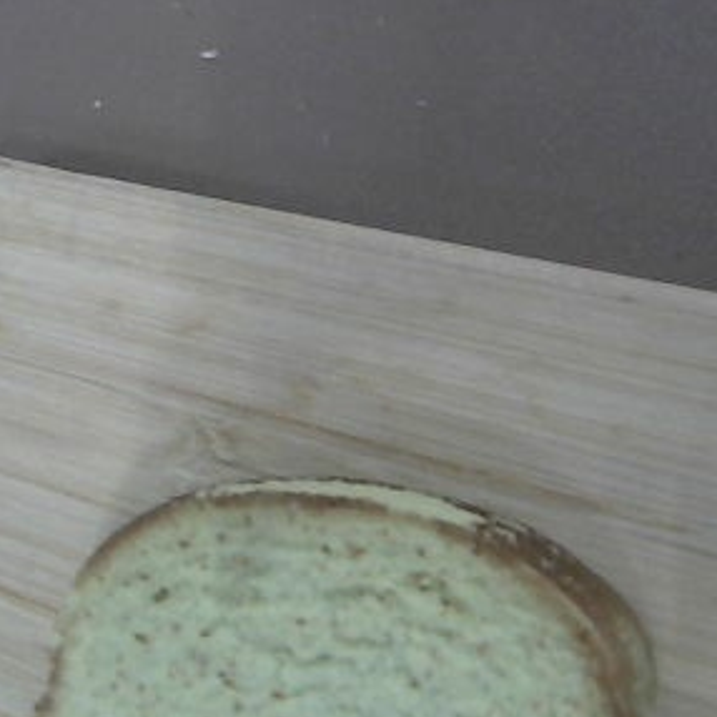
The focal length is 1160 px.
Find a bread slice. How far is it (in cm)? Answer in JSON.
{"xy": [297, 655], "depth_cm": 19.1}
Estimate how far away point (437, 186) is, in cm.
23.1
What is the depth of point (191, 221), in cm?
23.2
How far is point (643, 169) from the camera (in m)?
0.22
